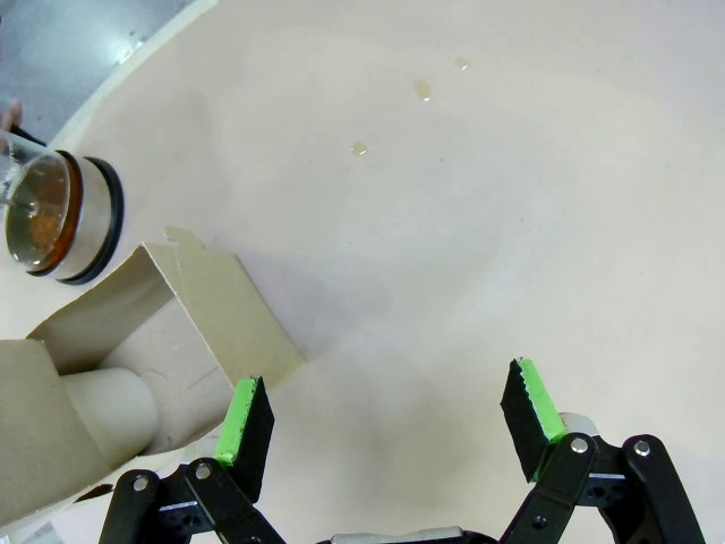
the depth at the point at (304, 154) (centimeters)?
Roughly 25.0 centimeters from the viewpoint.

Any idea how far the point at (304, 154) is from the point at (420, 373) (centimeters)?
Approximately 15.2 centimeters.

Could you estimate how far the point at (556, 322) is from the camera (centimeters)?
Around 22.3 centimeters.

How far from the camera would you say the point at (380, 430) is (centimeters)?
About 23.4 centimeters.

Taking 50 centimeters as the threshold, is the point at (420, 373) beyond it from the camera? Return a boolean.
false

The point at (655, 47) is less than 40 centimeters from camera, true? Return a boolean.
true

